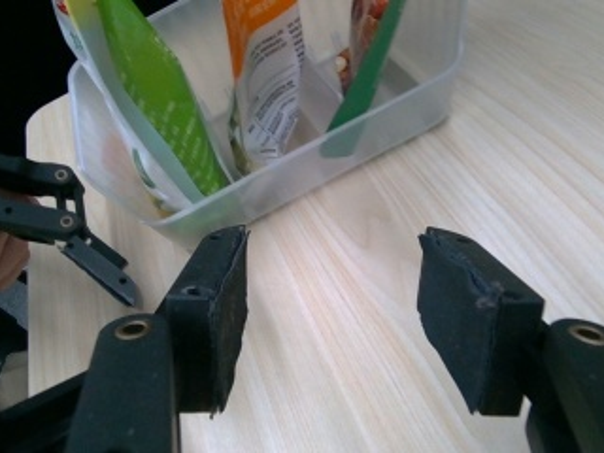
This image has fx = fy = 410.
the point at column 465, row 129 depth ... 11.0 inches.
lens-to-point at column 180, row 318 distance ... 2.8 inches.
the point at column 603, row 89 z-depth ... 10.5 inches.
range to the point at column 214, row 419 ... 8.8 inches.
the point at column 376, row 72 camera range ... 8.6 inches.
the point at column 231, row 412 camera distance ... 8.8 inches.
